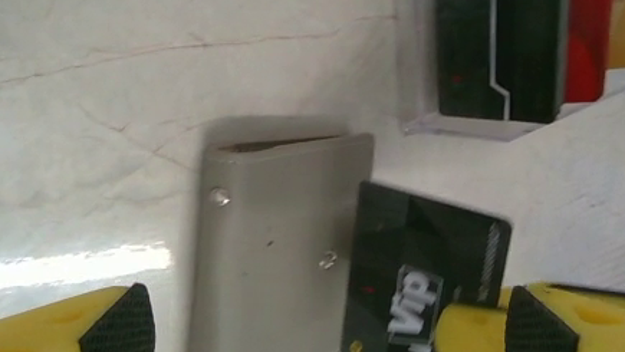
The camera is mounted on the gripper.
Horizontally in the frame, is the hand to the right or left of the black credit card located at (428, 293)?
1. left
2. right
1. left
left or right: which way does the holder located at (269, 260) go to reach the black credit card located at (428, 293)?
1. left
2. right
2. right
